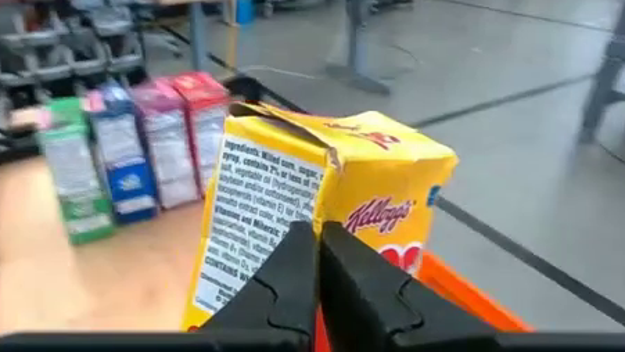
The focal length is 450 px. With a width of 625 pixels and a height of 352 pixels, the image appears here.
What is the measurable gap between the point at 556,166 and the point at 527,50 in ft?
6.386

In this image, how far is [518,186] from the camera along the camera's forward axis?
6.919ft

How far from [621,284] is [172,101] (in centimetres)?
171.4

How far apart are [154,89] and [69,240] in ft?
0.555

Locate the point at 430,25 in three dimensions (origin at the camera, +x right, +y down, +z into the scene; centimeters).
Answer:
(116.2, -150.7, 456.3)

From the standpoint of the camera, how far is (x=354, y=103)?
2921 mm

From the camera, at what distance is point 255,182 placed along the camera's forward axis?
0.114 metres

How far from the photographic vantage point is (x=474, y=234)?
1.807 meters

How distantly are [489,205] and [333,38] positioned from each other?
8.953 feet

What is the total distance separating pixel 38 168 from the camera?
531mm

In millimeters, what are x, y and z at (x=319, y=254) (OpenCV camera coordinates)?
(1, 16, 91)

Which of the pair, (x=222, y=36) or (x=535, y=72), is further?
(x=222, y=36)

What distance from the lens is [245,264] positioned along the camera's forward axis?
116 millimetres

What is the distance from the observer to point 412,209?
140mm

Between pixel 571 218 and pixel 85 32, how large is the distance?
7.385 ft

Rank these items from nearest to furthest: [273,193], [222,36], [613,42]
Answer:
[273,193] → [613,42] → [222,36]

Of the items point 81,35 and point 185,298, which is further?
point 81,35

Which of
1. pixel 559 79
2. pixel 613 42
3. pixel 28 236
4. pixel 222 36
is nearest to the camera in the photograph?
pixel 28 236

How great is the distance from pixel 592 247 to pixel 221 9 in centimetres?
374.4

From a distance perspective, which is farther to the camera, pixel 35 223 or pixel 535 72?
pixel 535 72

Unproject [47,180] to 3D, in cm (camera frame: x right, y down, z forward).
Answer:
(-31.8, 0.6, 50.7)

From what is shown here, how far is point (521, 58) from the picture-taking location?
3.672 metres

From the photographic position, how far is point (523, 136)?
2545 millimetres
